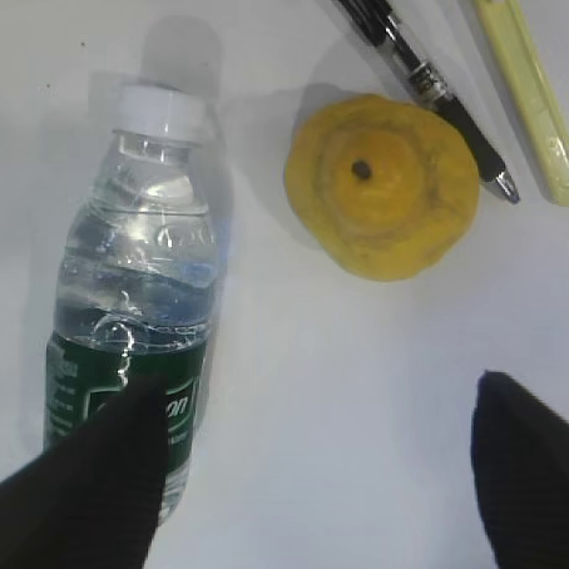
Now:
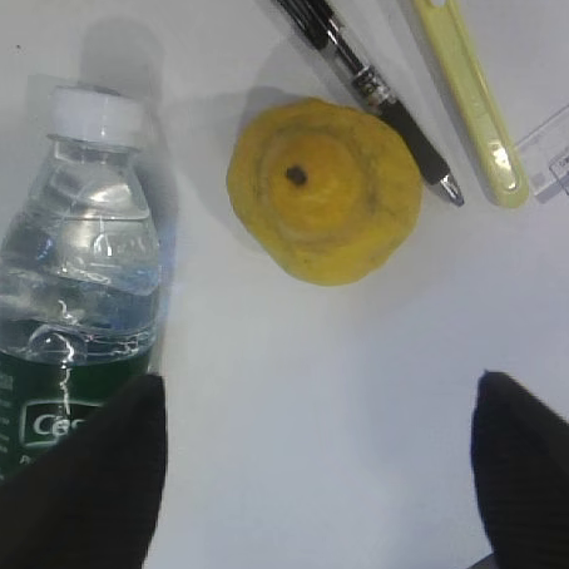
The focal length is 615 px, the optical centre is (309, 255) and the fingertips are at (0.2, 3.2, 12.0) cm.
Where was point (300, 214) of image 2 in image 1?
[363, 209]
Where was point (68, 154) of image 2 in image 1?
[132, 149]
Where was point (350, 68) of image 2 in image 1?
[407, 64]
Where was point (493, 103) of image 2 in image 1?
[551, 99]
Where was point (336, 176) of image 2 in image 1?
[400, 171]
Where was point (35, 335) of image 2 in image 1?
[99, 324]
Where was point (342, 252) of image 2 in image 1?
[401, 248]
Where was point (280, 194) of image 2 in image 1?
[343, 189]
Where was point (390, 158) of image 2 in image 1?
[450, 154]
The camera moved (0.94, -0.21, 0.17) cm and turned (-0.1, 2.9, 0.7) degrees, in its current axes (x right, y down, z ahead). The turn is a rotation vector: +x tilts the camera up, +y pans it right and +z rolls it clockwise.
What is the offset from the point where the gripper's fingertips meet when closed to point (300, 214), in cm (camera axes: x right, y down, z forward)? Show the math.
Match in image 1: (363, 209)
Lens distortion: small
Without the rotation = (363, 209) rotated by (0.1, -2.9, -0.7) degrees = (331, 208)
Shift in x = 331 - 300 = 31 px
Pixels from centre = 331 - 309 = 22 px
Depth = (focal length * move right - pixels from centre * move ahead) / shift = (615 * 0.94 - 22 * 0.17) / 31 = (578.1 - 3.74) / 31 = 574.36 / 31 = 18.5 cm
Right of the camera = (x - centre x) * depth / focal length = (300 - 309) * 18.5 / 615 = -0.3 cm
Down from the camera = (y - centre y) * depth / focal length = (214 - 255) * 18.5 / 615 = -1.2 cm
From the fingertips = (right, down, depth) - fingertips = (-0.3, -1.2, 18.5) - (0.2, 3.2, 12.0) = (-0.5, -4.4, 6.5) cm
Between the fingers? no
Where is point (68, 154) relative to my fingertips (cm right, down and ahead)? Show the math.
Match in image 1: (132, 149)
Lens distortion: small
Without the rotation = (132, 149) rotated by (0.1, -2.9, -0.7) degrees = (96, 149)
Shift in x = 96 - 68 = 28 px
Pixels from centre = 96 - 309 = -213 px
Depth = (focal length * move right - pixels from centre * move ahead) / shift = (615 * 0.94 - (-213) * 0.17) / 28 = (578.1 - (-36.21)) / 28 = 614.31 / 28 = 21.9 cm
Right of the camera = (x - centre x) * depth / focal length = (68 - 309) * 21.9 / 615 = -8.6 cm
Down from the camera = (y - centre y) * depth / focal length = (154 - 255) * 21.9 / 615 = -3.6 cm
From the fingertips = (right, down, depth) - fingertips = (-8.6, -3.6, 21.9) - (0.2, 3.2, 12.0) = (-8.8, -6.8, 9.9) cm
Between the fingers? no
